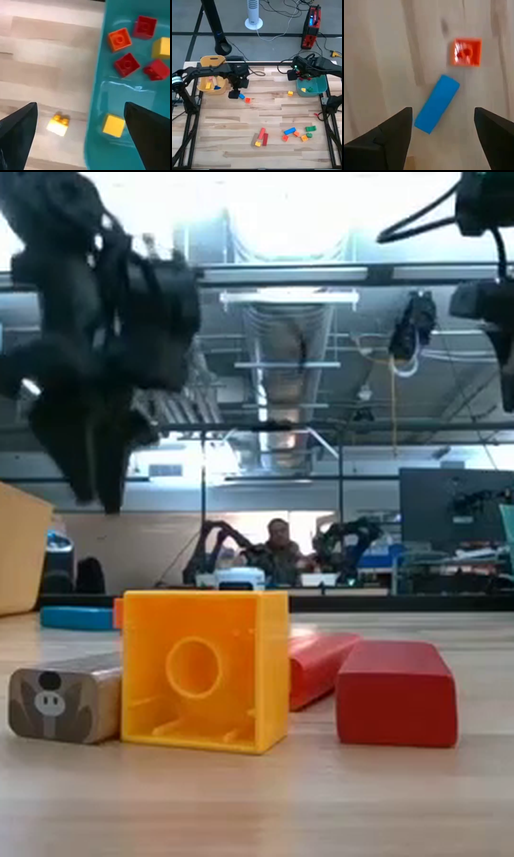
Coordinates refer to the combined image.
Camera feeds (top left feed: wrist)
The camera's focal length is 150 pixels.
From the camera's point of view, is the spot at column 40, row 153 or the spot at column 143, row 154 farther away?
spot at column 40, row 153
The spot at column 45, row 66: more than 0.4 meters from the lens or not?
no
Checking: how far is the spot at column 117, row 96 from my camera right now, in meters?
0.292
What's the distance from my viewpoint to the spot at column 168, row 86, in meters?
0.297
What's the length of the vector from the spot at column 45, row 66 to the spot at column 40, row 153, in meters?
0.165
